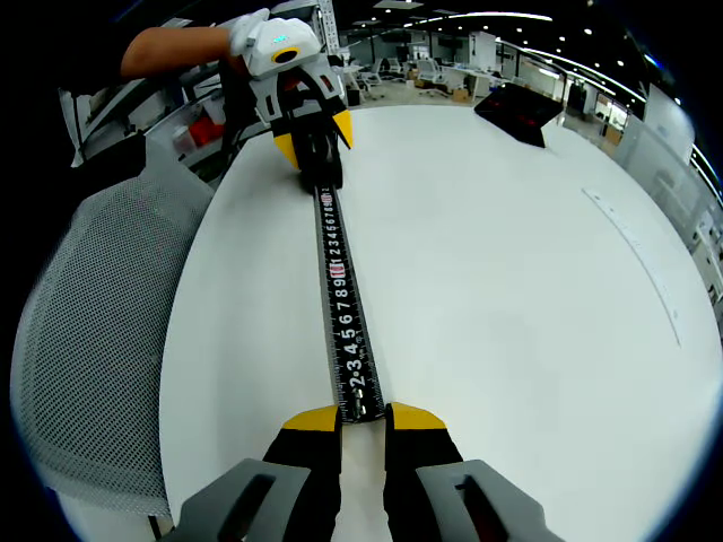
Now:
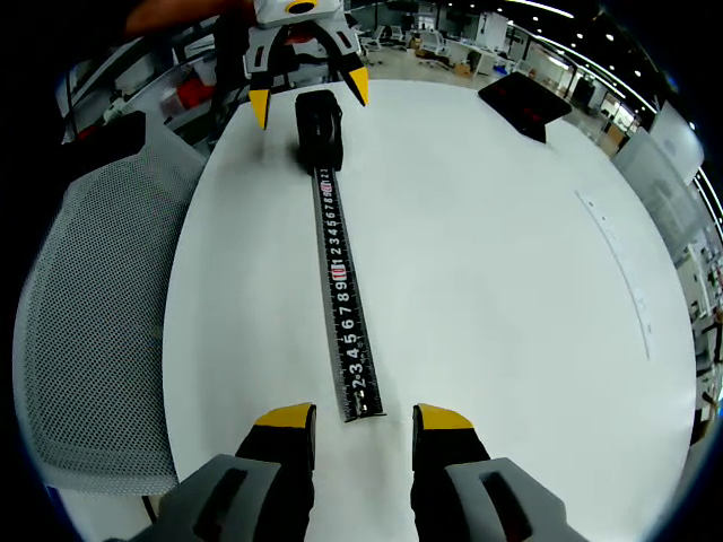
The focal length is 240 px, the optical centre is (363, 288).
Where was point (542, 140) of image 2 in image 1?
[541, 145]
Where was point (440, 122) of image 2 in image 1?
[438, 139]
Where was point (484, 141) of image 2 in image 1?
[483, 152]
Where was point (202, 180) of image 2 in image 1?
[210, 208]
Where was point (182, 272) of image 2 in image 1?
[187, 293]
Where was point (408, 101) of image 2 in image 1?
[406, 123]
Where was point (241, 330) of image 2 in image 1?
[240, 346]
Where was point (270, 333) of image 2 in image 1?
[269, 349]
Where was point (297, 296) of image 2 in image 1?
[298, 311]
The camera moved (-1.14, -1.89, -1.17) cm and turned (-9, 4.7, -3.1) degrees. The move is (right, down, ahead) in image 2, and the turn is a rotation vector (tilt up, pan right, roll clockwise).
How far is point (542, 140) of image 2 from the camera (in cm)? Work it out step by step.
Match in image 1: (541, 145)
Lens distortion: too large to triangulate
Estimated depth ≈ 30.7 cm
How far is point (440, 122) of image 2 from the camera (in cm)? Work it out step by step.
Match in image 1: (438, 139)
Lens distortion: too large to triangulate
Estimated depth ≈ 29.6 cm
